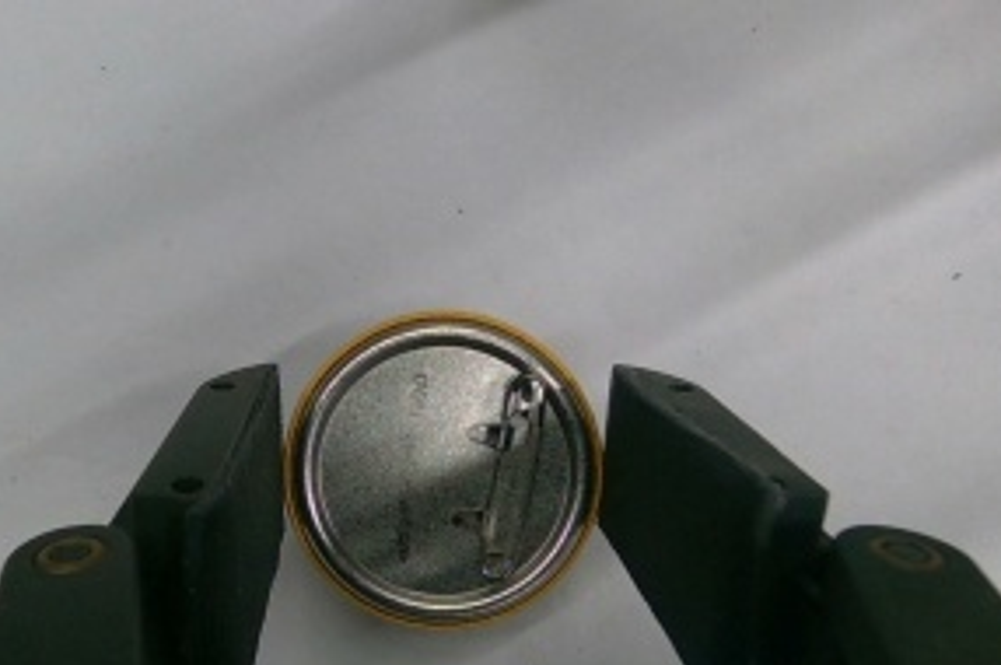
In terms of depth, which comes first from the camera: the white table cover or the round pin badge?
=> That would be the round pin badge.
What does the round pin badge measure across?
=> 4.2 cm wide.
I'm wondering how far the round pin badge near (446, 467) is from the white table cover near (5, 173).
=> ~8.9 cm
